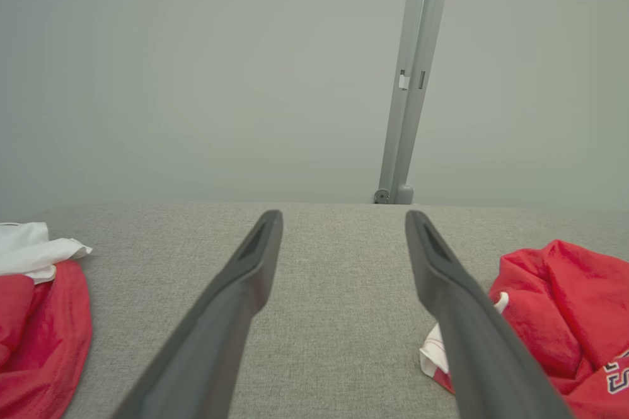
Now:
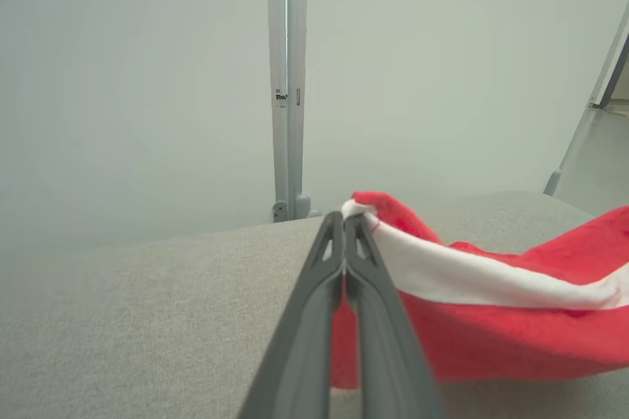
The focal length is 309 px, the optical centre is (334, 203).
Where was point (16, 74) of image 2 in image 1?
[170, 36]
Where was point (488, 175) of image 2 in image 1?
[626, 196]
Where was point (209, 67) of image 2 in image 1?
[339, 41]
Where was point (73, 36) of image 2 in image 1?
[223, 3]
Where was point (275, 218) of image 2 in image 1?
[374, 206]
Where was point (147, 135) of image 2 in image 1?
[270, 105]
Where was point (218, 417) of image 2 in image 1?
[344, 387]
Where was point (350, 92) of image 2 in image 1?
[479, 79]
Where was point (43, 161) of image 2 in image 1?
[180, 119]
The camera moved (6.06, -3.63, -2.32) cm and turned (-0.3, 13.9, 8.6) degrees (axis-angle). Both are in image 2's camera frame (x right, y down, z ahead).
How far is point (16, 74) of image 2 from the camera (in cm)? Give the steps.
Match in image 1: (170, 36)
Lens distortion: too large to triangulate
Depth ≈ 47.0 cm
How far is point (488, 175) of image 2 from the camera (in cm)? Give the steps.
Match in image 1: (626, 196)
Lens distortion: too large to triangulate
Depth ≈ 99.3 cm
